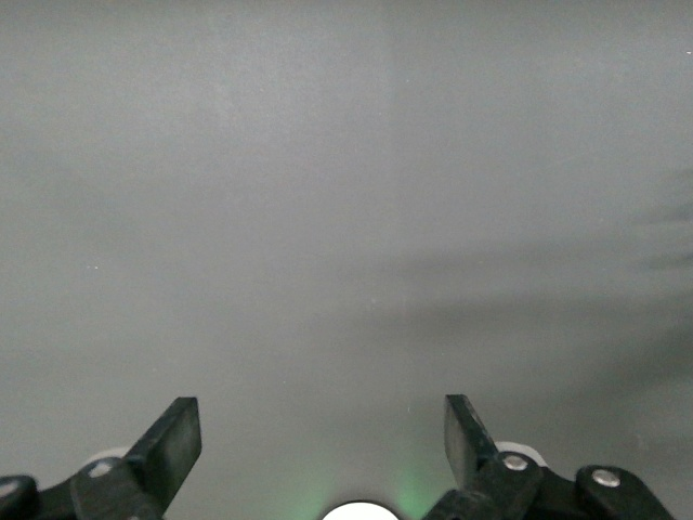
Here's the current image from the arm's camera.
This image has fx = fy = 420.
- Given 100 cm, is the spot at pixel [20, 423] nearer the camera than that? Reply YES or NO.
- YES.
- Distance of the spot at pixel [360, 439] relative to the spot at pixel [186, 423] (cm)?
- Estimated: 56.4 cm.
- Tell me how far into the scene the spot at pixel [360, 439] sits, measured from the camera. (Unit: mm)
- Depth: 654 mm.
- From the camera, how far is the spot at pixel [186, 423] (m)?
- It's 0.140 m away.
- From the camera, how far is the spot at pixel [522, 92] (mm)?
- It's about 524 mm away.
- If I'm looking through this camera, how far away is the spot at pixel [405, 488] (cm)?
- Maybe 67.7 cm.
